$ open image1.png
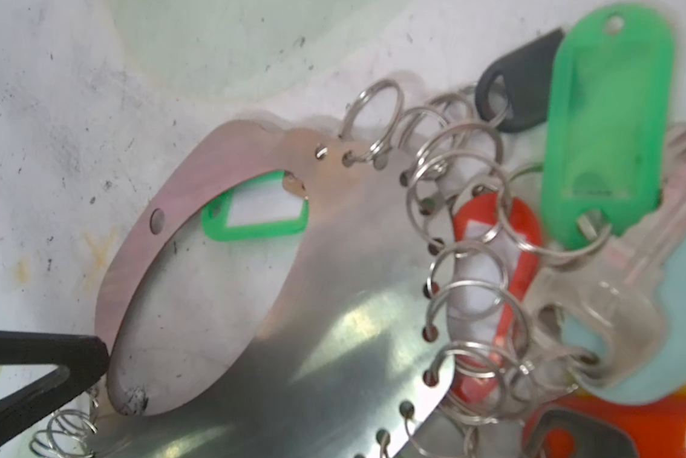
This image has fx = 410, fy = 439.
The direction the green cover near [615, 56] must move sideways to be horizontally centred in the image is left.
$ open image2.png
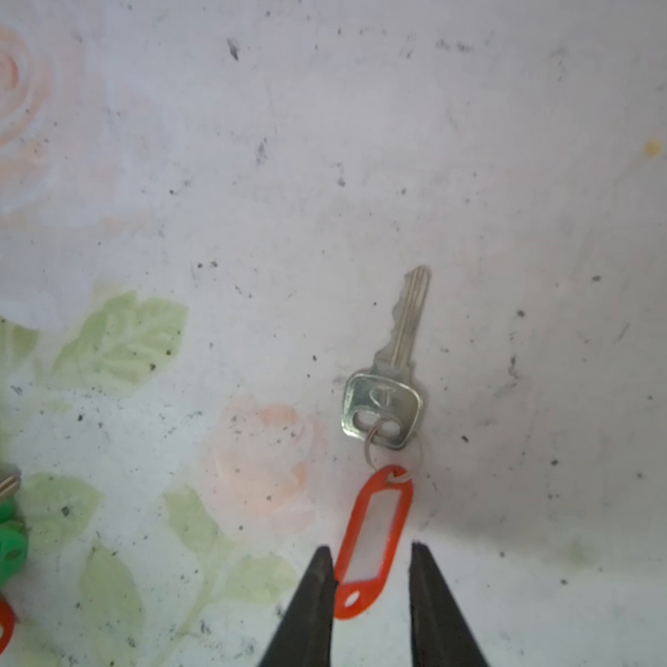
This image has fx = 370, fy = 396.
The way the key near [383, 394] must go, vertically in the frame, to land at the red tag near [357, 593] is down.
